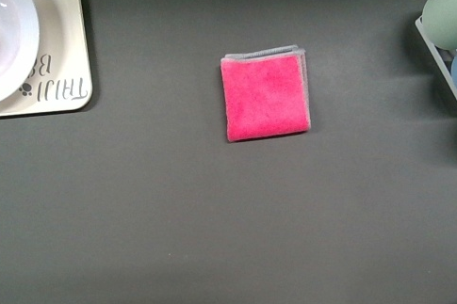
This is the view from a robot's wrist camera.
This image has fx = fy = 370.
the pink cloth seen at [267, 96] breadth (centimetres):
12.0
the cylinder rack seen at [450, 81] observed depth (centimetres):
50.0
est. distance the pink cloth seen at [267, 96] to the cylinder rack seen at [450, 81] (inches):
10.0
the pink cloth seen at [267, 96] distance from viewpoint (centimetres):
52.1
